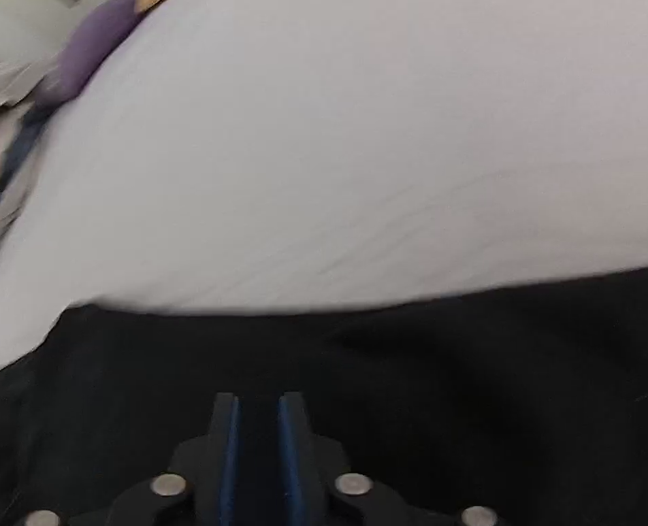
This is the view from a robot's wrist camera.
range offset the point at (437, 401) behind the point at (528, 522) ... 4.4 centimeters.
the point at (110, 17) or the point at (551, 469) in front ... The point at (551, 469).
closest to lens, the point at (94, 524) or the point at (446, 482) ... The point at (94, 524).
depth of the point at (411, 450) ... 15.9 centimeters.
